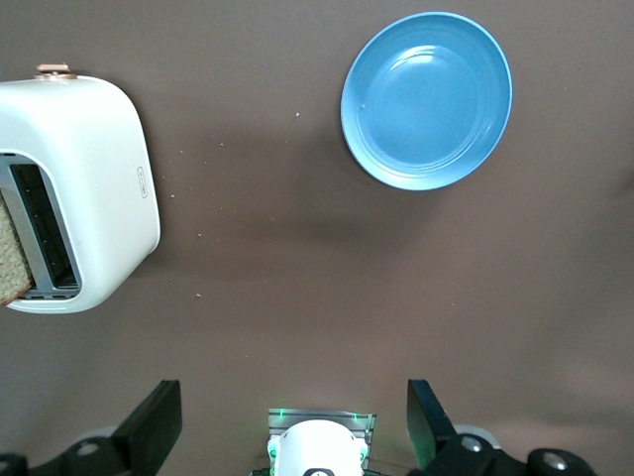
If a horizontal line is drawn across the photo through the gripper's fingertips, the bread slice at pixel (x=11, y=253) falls above it.
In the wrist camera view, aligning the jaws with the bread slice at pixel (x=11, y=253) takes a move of 286 mm left and 34 mm up.
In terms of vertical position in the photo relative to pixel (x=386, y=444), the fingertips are further up.
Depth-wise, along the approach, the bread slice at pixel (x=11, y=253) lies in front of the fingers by 203 mm.
